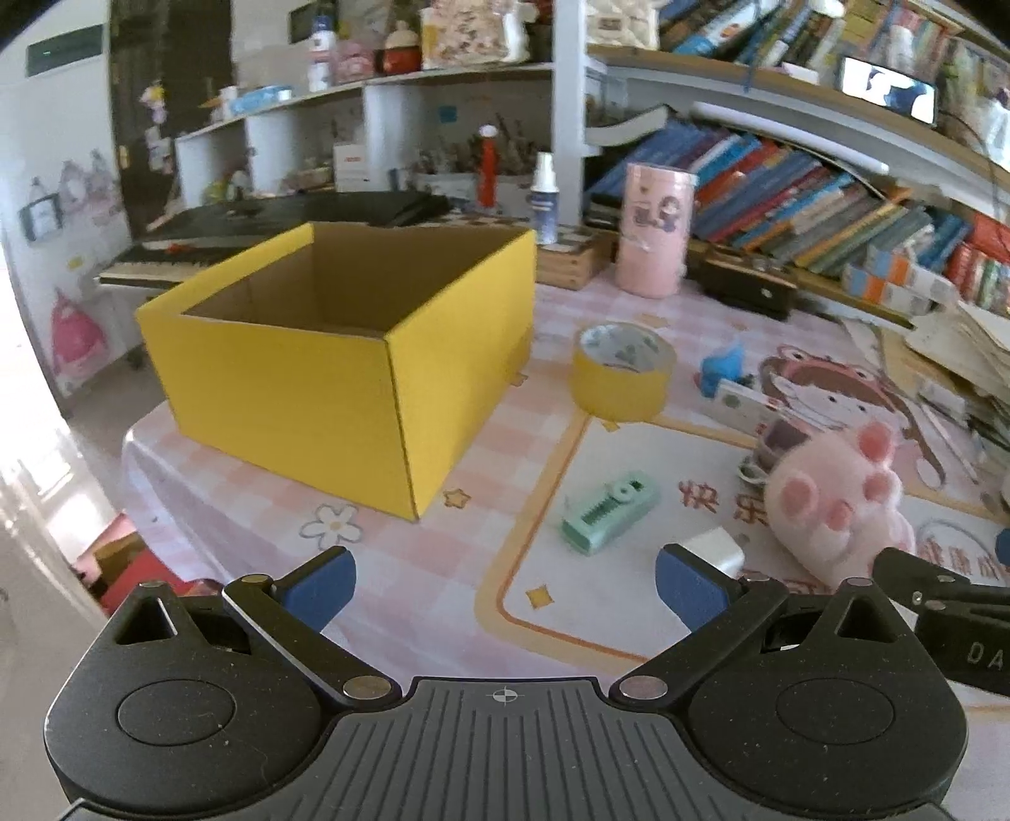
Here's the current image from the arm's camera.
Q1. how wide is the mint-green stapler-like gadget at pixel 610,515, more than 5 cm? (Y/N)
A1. N

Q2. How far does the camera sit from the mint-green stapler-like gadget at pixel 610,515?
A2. 25.4 cm.

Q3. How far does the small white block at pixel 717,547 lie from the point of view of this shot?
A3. I'd estimate 22.0 cm.

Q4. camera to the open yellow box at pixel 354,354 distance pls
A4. Maybe 20.3 cm.

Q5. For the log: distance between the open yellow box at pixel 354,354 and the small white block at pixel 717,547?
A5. ~20.0 cm

